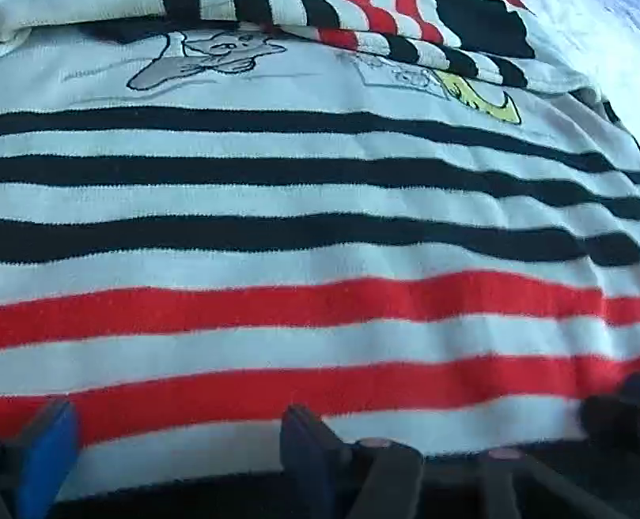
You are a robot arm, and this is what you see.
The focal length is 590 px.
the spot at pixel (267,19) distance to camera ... 29.6 centimeters
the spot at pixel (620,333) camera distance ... 23.3 centimeters
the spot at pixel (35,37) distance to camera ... 25.5 centimeters
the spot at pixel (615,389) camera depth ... 20.7 centimeters
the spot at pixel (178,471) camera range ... 14.1 centimeters
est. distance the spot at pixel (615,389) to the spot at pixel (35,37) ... 30.8 centimeters
